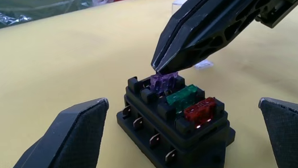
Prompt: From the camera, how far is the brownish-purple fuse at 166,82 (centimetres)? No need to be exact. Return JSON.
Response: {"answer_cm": 14}

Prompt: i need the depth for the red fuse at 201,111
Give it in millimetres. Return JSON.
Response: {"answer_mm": 122}

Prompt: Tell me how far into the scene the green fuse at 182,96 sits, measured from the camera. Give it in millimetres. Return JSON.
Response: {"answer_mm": 128}

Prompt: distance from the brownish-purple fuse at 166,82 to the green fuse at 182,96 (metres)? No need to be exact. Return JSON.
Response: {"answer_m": 0.02}

